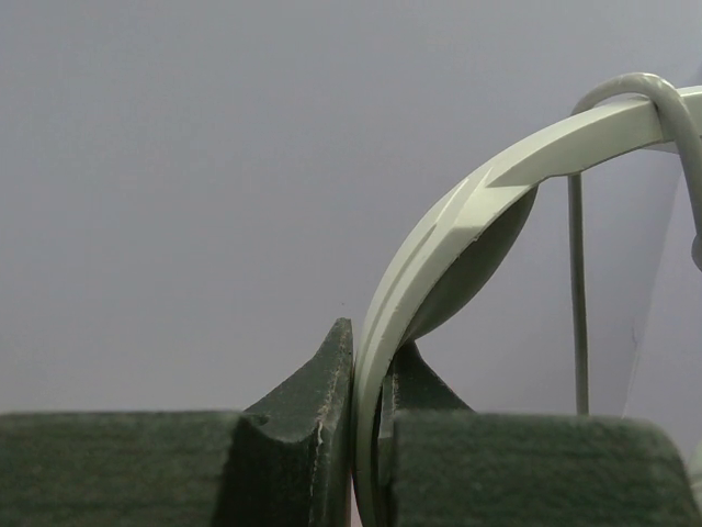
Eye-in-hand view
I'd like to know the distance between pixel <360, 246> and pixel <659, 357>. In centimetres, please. 64.8
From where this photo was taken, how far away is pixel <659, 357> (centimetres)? 84.3
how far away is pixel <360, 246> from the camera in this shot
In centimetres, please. 61.7
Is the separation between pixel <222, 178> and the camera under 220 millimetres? no
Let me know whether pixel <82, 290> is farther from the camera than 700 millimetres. no
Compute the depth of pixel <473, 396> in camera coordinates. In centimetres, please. 74.8
